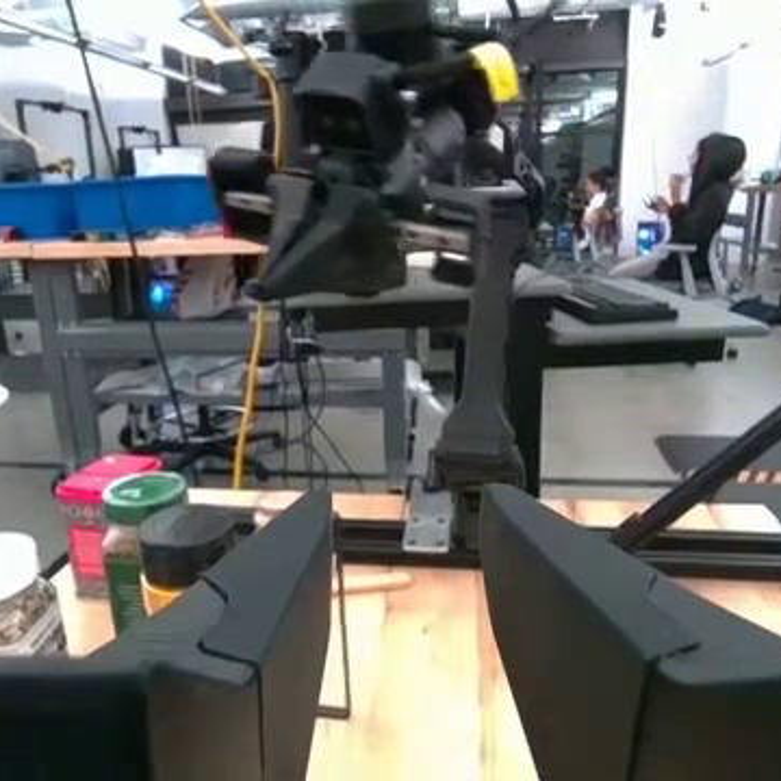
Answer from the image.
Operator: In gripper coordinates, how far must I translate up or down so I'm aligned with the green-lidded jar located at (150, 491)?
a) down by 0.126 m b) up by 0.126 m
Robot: a
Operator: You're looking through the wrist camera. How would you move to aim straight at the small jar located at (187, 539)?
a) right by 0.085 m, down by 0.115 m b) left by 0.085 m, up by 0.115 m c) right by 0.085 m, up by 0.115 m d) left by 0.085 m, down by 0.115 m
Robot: d
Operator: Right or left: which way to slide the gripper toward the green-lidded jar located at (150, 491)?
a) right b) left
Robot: b
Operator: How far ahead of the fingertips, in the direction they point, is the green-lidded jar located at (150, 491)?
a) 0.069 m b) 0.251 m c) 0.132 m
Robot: b
